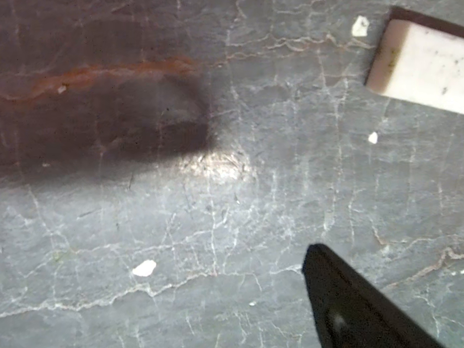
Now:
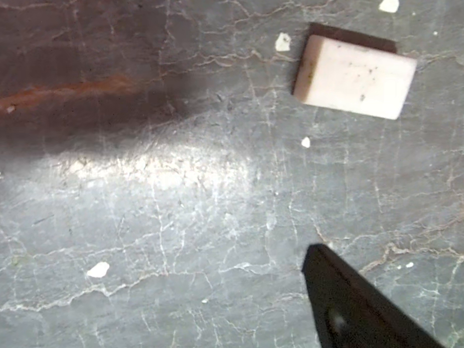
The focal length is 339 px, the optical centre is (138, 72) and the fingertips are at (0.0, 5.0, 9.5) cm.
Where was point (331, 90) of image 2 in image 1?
[413, 81]
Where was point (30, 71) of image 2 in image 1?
[86, 48]
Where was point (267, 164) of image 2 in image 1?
[331, 160]
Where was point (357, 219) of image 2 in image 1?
[417, 222]
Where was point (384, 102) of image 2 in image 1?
out of view
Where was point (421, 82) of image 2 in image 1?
out of view
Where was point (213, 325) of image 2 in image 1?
[259, 329]
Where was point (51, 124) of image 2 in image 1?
[105, 107]
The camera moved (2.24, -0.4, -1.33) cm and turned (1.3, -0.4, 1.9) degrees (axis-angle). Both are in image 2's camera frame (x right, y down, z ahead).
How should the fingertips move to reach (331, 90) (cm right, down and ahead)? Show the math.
Same point in image 1: (413, 81)
Lens distortion: small
Without the rotation = (413, 81) rotated by (-1.3, 0.4, -1.9) degrees = (417, 80)
Shift in x = 417 - 331 = 86 px
Pixels from centre = 417 - 138 = 279 px
Depth = (focal length × move right - pixels from centre × move ahead) / shift = (339 × 2.24 - 279 × (-1.33)) / 86 = (759.36 - (-371.07)) / 86 = 1130.43 / 86 = 13.1 cm
Right of the camera = (x - centre x) × depth / focal length = (331 - 138) × 13.1 / 339 = 7.5 cm
Down from the camera = (y - centre y) × depth / focal length = (90 - 72) × 13.1 / 339 = 0.7 cm
From the fingertips = (right, down, depth) - fingertips = (7.5, 0.7, 13.1) - (0.0, 5.0, 9.5) = (7.5, -4.3, 3.6) cm
Is that point where the fingertips would close? no
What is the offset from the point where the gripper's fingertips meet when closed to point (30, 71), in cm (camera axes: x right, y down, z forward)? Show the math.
Same point in image 1: (86, 48)
Lens distortion: small
Without the rotation = (86, 48) rotated by (-1.3, 0.4, -1.9) degrees = (88, 57)
Shift in x = 88 - 30 = 58 px
Pixels from centre = 88 - 138 = -50 px
Depth = (focal length × move right - pixels from centre × move ahead) / shift = (339 × 2.24 - (-50) × (-1.33)) / 58 = (759.36 - 66.5) / 58 = 692.86 / 58 = 11.9 cm
Right of the camera = (x - centre x) × depth / focal length = (30 - 138) × 11.9 / 339 = -3.8 cm
Down from the camera = (y - centre y) × depth / focal length = (71 - 72) × 11.9 / 339 = 0.0 cm
From the fingertips = (right, down, depth) - fingertips = (-3.8, 0.0, 11.9) - (0.0, 5.0, 9.5) = (-3.8, -5.0, 2.4) cm
Is that point where the fingertips would close? no
